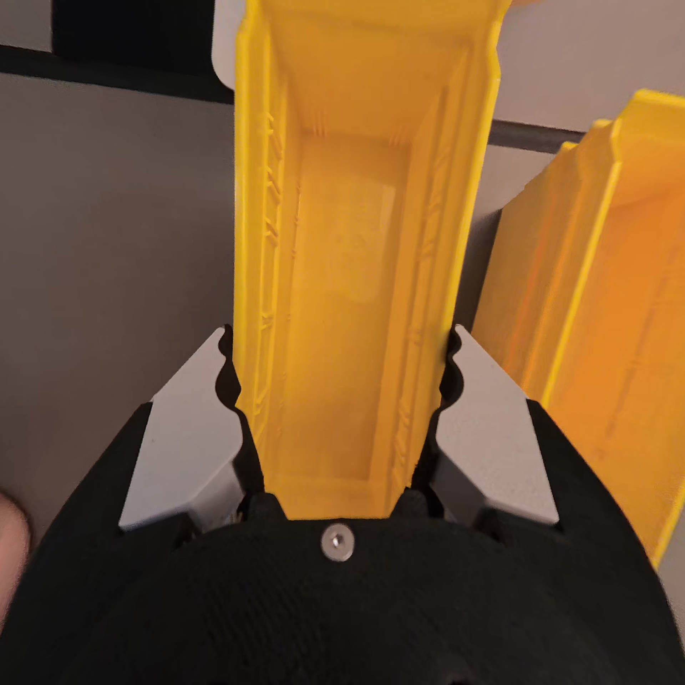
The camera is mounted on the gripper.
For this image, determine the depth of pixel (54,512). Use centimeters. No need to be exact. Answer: That's 37 centimeters.
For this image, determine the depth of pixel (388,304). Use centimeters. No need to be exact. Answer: That's 22 centimeters.
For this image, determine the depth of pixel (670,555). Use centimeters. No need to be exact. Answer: That's 36 centimeters.
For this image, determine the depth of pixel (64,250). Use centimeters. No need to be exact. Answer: That's 32 centimeters.
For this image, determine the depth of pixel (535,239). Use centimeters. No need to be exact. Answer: That's 22 centimeters.
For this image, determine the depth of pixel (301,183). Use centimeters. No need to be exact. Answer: That's 20 centimeters.
